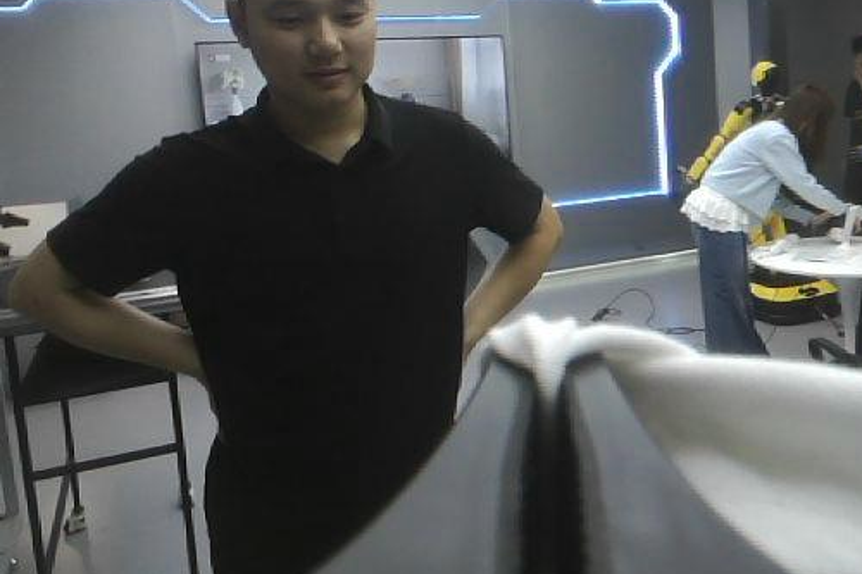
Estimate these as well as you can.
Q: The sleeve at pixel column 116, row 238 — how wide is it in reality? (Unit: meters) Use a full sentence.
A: The real-world width of the sleeve at pixel column 116, row 238 is close to 0.134 m.
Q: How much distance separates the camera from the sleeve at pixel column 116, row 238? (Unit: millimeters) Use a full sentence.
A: The distance from the camera to the sleeve at pixel column 116, row 238 is 880 mm.
